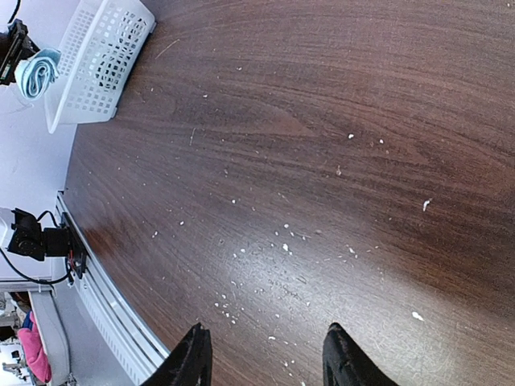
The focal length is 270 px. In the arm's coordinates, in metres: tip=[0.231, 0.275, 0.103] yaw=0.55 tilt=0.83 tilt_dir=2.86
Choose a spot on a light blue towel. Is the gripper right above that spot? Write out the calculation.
Light blue towel: at (38, 68)
Spot straight below the gripper: (348, 291)
Gap right in the picture: about -0.350 m
Gap up in the picture: about 0.270 m
Picture right, in the arm's axes = (cos(yaw), sin(yaw)) = (cos(0.55), sin(0.55)) = (0.853, 0.523)
Picture up, in the arm's axes = (-sin(yaw), cos(yaw)) = (-0.523, 0.853)
Move = gap right * picture right + gap up * picture up = -0.350 * (0.853, 0.523) + 0.270 * (-0.523, 0.853) = (-0.440, 0.047) m
Goal = tip + move = (0.231, 0.275) + (-0.440, 0.047) = (-0.209, 0.322) m
Distance to move = sqrt((-0.440)^2 + 0.047^2) = 0.443 m
Lined up (within 0.02 m)? 0.443 >= 0.02, so no
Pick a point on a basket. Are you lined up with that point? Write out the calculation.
Basket: at (108, 31)
Spot straight below the gripper: (348, 291)
Gap right in the picture: about -0.265 m
Gap up in the picture: about 0.314 m
Picture right, in the arm's axes = (cos(yaw), sin(yaw)) = (cos(0.55), sin(0.55)) = (0.853, 0.523)
Picture up, in the arm's axes = (-sin(yaw), cos(yaw)) = (-0.523, 0.853)
Move = gap right * picture right + gap up * picture up = -0.265 * (0.853, 0.523) + 0.314 * (-0.523, 0.853) = (-0.390, 0.129) m
Goal = tip + move = (0.231, 0.275) + (-0.390, 0.129) = (-0.159, 0.404) m
Distance to move = sqrt((-0.390)^2 + 0.129^2) = 0.411 m
Lined up (within 0.02 m)? 0.411 >= 0.02, so no
